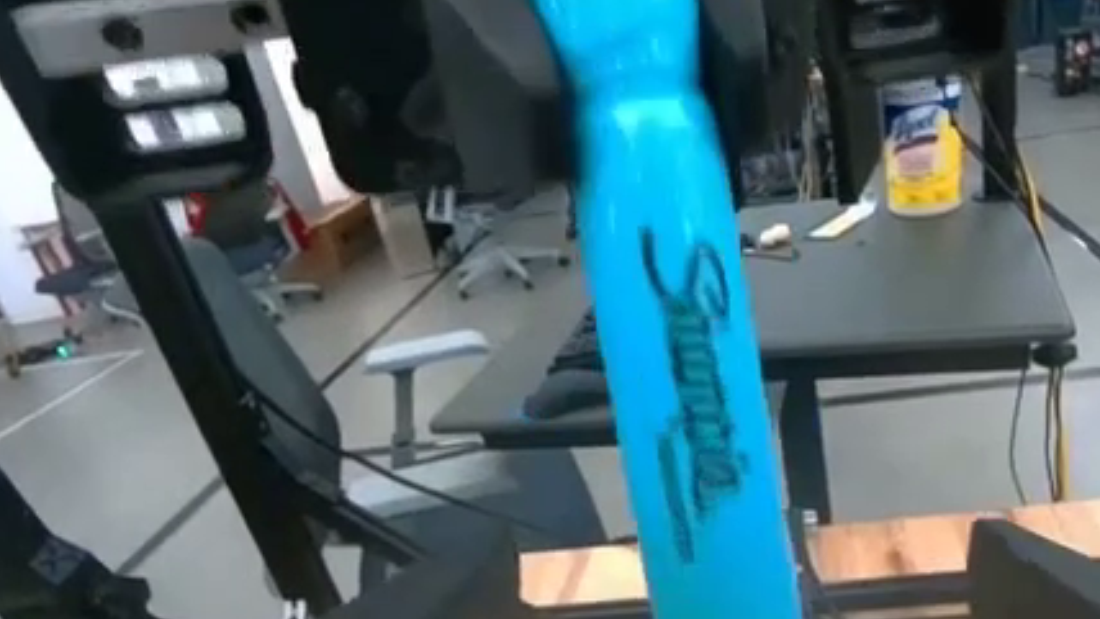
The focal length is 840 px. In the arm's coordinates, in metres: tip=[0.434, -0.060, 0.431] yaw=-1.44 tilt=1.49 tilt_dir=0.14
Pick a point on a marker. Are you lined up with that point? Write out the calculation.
Marker: at (679, 435)
Going straight down, the gripper lands at: (752, 554)
Offset right in the picture ≈ -0.006 m
Offset up in the picture ≈ -0.014 m, after correcting for the viewing angle (in raw pixels, the point is above the landing spot)
Picture right, in the arm's axes = (cos(yaw), sin(yaw)) = (cos(-1.44), sin(-1.44)) = (0.130, -0.991)
Picture up, in the arm's axes = (-sin(yaw), cos(yaw)) = (0.991, 0.130)
Move = offset right · picture right + offset up · picture up = -0.006 · (0.130, -0.991) + (-0.014) · (0.991, 0.130) = (-0.015, 0.004) m
Target = tip + move = (0.434, -0.060) + (-0.015, 0.004) = (0.419, -0.056) m
Length of the move = √((-0.015)² + 0.004²) = 0.016 m
Lined up (within 0.02 m)? 0.016 < 0.02, so yes
